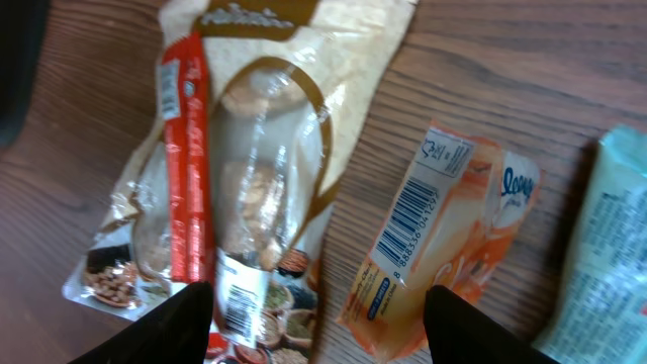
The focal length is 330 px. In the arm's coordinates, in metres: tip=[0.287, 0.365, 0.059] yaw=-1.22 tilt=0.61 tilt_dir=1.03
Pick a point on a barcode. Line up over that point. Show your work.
Barcode: at (169, 69)
Where the gripper would land: (378, 258)
Error right in the image ≈ -0.106 m
Error up in the image ≈ 0.096 m
Image right, in the arm's axes = (cos(yaw), sin(yaw)) = (cos(-1.22), sin(-1.22)) = (0.344, -0.939)
Image up, in the arm's axes = (-sin(yaw), cos(yaw)) = (0.939, 0.344)
Move = error right × image right + error up × image up = -0.106 × (0.344, -0.939) + 0.096 × (0.939, 0.344) = (0.054, 0.133) m
New position = tip + move = (0.287, 0.365) + (0.054, 0.133) = (0.341, 0.498) m
Length of the move = √(0.054² + 0.133²) = 0.144 m
Lined up before moving (within 0.02 m)? 0.144 ≥ 0.02, so no
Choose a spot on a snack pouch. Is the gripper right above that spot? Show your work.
Snack pouch: at (596, 330)
Where the gripper would land: (378, 258)
Error right in the image ≈ 0.075 m
Error up in the image ≈ -0.009 m
Image right, in the arm's axes = (cos(yaw), sin(yaw)) = (cos(-1.22), sin(-1.22)) = (0.344, -0.939)
Image up, in the arm's axes = (-sin(yaw), cos(yaw)) = (0.939, 0.344)
Move = error right × image right + error up × image up = 0.075 × (0.344, -0.939) + (-0.009) × (0.939, 0.344) = (0.017, -0.074) m
New position = tip + move = (0.287, 0.365) + (0.017, -0.074) = (0.304, 0.291) m
Length of the move = √(0.017² + (-0.074)²) = 0.076 m
Lined up (within 0.02 m)? 0.076 ≥ 0.02, so no
